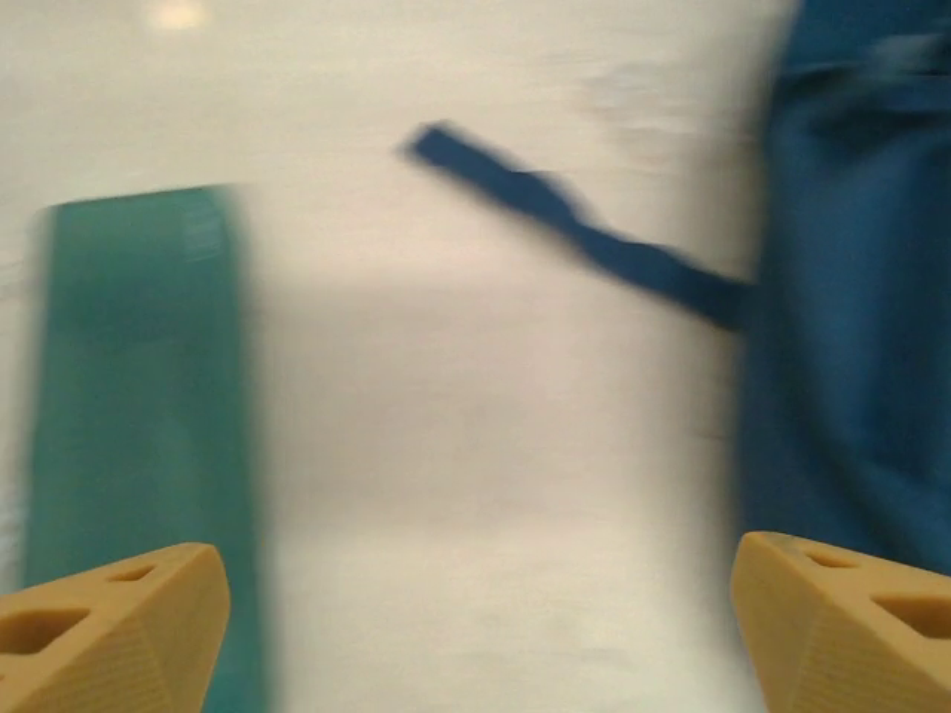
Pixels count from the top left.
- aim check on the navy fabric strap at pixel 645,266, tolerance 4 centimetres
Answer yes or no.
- no
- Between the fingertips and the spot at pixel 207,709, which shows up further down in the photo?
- the spot at pixel 207,709
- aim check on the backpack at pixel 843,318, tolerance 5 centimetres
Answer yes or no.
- no
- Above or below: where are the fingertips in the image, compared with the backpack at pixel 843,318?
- below
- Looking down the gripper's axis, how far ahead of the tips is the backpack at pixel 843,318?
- ~11.9 centimetres
